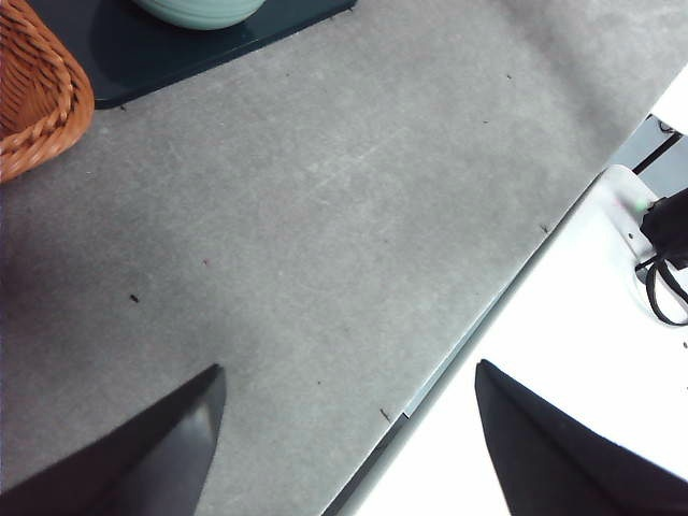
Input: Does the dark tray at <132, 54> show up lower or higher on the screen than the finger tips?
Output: higher
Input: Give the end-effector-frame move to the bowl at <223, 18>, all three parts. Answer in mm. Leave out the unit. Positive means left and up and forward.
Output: (+86, +106, +251)
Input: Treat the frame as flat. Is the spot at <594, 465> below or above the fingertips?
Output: below
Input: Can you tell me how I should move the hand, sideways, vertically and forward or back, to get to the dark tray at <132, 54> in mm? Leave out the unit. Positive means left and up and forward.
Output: (+140, +84, +232)
